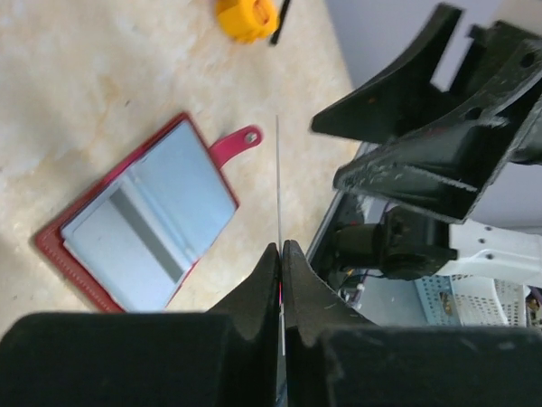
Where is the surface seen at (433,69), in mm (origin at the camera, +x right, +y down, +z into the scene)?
(110, -91, 259)

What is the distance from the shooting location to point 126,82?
0.290 metres

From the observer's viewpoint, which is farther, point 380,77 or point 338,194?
point 338,194

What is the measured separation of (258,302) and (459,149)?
0.168 metres

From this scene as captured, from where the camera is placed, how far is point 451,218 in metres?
0.223

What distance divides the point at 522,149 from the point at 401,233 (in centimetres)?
24.1

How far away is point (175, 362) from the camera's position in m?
0.031

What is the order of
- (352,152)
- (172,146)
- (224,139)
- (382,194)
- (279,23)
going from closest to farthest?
(382,194)
(172,146)
(224,139)
(279,23)
(352,152)

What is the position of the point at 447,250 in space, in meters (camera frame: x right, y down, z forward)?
(0.202, 0.054, 0.439)

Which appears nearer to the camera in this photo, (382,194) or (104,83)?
(382,194)

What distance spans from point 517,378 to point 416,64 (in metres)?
0.260

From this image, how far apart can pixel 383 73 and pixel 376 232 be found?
0.895 ft

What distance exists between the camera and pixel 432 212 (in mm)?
224

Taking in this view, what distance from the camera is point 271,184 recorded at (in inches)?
17.25

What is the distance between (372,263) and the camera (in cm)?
49.4

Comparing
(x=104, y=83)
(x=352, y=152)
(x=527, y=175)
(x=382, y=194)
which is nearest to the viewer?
(x=382, y=194)

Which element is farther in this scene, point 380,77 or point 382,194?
point 380,77

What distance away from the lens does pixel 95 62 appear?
27.0 centimetres

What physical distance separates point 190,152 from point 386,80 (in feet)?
0.536

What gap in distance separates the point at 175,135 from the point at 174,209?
59mm

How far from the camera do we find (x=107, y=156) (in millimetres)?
273

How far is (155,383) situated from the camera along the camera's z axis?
0.100ft

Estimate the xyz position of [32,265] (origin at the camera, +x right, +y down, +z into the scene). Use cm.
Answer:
(-13.8, 3.6, 23.0)
